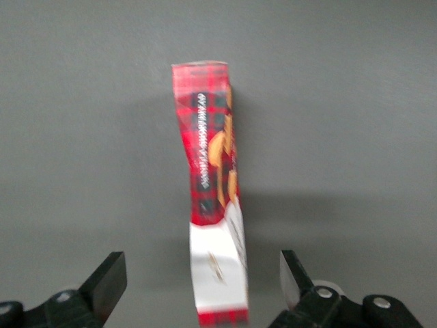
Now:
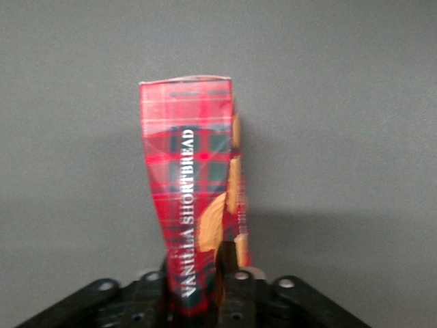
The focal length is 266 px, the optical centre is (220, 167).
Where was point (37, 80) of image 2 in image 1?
[72, 61]
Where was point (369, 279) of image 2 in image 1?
[317, 204]
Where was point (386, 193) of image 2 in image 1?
[331, 143]
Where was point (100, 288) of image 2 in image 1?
on the gripper
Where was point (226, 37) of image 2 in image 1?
[215, 27]
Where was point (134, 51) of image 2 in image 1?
[145, 37]
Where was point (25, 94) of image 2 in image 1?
[64, 71]
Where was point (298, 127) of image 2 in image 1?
[268, 95]
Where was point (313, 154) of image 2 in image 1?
[279, 115]
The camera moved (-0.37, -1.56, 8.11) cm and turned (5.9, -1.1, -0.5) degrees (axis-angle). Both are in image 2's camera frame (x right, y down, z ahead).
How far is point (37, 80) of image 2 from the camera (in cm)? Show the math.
Same point in image 1: (72, 61)
Lens distortion: small
Without the rotation = (72, 61) rotated by (-5.9, 1.1, 0.5) degrees = (84, 91)
Disparity in x = 84 − 37 = 47 px
Pixels from centre = 84 − 220 = -136 px
Depth = (focal length × move right − pixels from centre × move ahead) ÷ disparity = (266 × (-0.37) − (-136) × 8.11) ÷ 47 = (-98.42 − (-1102.96)) ÷ 47 = 1004.54 ÷ 47 = 21.4 cm
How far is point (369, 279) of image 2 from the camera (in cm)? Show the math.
Same point in image 1: (317, 204)
Lens distortion: small
Without the rotation = (317, 204) rotated by (-5.9, 1.1, 0.5) degrees = (324, 234)
Disparity in x = 324 − 369 = -45 px
Pixels from centre = 324 − 220 = 104 px
Depth = (focal length × move right − pixels from centre × move ahead) ÷ disparity = (266 × (-0.37) − 104 × 8.11) ÷ (-45) = (-98.42 − 843.44) ÷ (-45) = -941.86 ÷ (-45) = 20.9 cm
